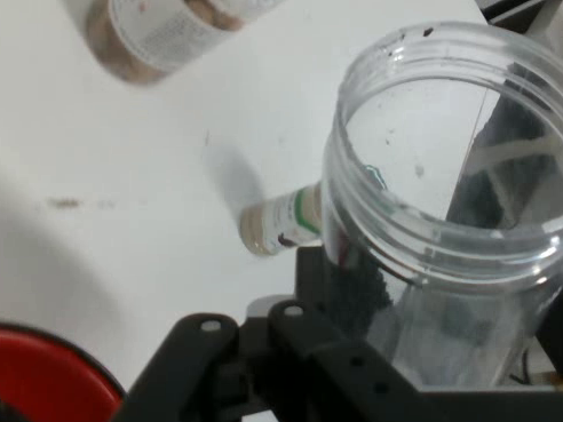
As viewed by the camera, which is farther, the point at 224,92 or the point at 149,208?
the point at 224,92

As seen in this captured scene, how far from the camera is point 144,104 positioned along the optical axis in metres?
0.450

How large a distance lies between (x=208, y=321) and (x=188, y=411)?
0.029 meters

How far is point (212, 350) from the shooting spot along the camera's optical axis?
0.131 meters

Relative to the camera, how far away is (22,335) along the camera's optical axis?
0.303 metres

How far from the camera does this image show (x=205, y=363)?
126 millimetres

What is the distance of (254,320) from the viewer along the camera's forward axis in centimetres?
15.4

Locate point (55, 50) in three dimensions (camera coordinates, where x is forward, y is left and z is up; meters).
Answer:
(0.416, 0.133, 0.095)

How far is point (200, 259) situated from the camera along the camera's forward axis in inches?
17.79

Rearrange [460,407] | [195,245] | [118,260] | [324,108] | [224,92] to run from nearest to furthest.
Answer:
[460,407] < [118,260] < [195,245] < [224,92] < [324,108]

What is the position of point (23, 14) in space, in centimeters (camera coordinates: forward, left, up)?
(40.7, 14.8, 11.4)

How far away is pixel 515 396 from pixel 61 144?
339 millimetres

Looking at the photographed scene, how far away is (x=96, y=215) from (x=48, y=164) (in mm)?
39

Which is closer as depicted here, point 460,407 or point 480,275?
point 460,407

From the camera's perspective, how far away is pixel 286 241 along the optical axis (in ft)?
1.508

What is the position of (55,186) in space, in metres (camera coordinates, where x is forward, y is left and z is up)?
(0.396, 0.126, 0.014)

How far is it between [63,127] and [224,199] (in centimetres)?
11.8

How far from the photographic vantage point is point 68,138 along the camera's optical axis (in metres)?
0.408

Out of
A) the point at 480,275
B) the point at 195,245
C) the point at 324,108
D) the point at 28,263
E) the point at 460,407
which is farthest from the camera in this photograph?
the point at 324,108

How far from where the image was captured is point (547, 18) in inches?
46.82

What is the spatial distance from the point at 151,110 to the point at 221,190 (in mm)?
71

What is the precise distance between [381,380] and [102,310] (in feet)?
1.025

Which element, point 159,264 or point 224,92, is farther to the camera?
point 224,92
